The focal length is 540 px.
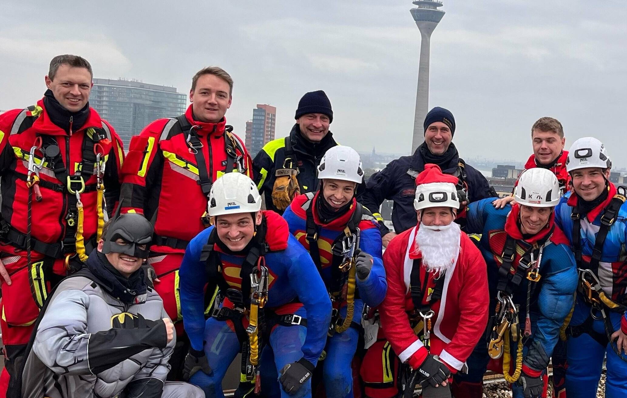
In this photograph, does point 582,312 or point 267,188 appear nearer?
point 582,312

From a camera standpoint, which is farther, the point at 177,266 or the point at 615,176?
the point at 615,176

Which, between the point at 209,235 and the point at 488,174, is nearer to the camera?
the point at 209,235

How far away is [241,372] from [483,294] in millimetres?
2285

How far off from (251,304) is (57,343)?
1532 mm

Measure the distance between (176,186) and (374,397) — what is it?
279 centimetres

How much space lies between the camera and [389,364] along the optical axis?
5.19m

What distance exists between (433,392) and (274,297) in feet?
5.33

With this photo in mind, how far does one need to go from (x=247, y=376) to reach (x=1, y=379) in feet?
7.11

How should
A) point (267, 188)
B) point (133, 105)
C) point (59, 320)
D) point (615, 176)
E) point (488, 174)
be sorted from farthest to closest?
point (133, 105) → point (488, 174) → point (615, 176) → point (267, 188) → point (59, 320)

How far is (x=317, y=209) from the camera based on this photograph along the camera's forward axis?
4.91 meters

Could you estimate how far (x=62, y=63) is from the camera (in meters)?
4.78

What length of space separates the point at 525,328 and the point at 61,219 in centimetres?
433

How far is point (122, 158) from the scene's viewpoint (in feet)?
17.4

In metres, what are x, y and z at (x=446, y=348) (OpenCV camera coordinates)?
(1.18, 1.32, 4.76)

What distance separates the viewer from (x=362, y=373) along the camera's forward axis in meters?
5.25

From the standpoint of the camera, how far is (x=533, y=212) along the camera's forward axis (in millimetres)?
4742

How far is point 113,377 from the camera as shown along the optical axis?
12.8ft

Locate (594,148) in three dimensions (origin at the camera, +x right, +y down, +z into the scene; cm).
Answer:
(251, -45, 482)

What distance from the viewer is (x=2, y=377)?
476 centimetres

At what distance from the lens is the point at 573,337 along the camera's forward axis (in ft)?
16.8

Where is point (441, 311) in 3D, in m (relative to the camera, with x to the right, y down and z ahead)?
(1.15, 1.01, 4.84)

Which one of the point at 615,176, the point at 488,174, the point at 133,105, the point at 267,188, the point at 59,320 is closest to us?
the point at 59,320
